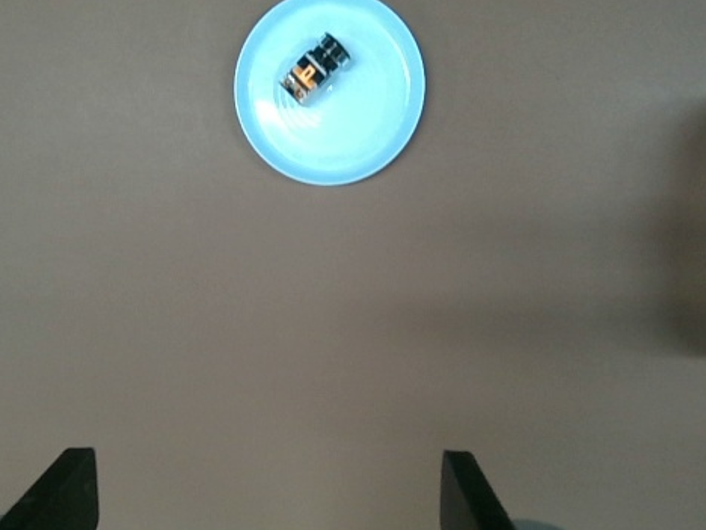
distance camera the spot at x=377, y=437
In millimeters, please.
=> About 652 millimetres.
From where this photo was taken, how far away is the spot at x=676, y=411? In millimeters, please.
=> About 638 millimetres.
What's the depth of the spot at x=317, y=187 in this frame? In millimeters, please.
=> About 603 millimetres.
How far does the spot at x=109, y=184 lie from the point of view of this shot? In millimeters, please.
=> About 606 millimetres.
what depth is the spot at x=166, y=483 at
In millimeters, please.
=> About 670 millimetres.
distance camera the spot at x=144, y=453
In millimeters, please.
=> About 663 millimetres.
